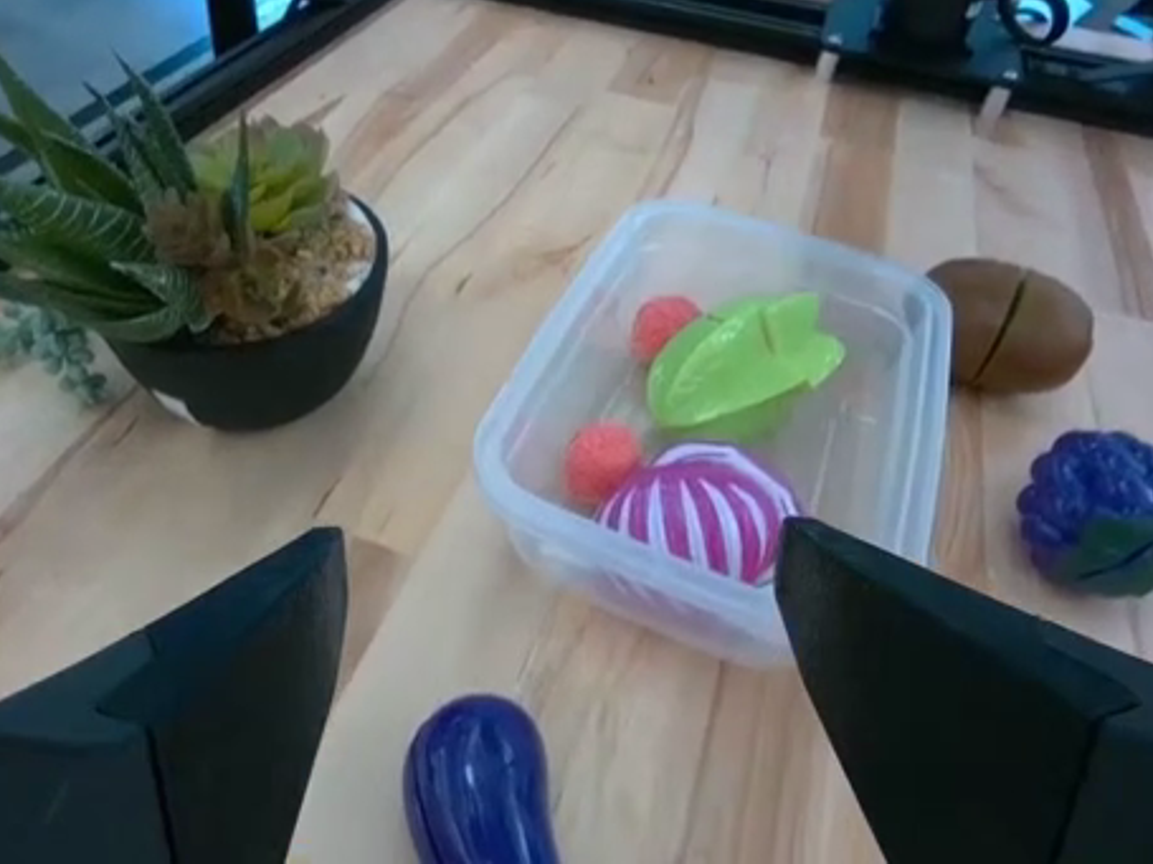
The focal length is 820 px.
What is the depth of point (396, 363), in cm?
33.0
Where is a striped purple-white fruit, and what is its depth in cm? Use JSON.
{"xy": [700, 510], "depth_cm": 22.9}
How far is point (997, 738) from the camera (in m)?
0.066
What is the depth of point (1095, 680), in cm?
6.3
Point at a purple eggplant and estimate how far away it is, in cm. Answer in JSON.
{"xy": [480, 781], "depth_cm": 18.9}
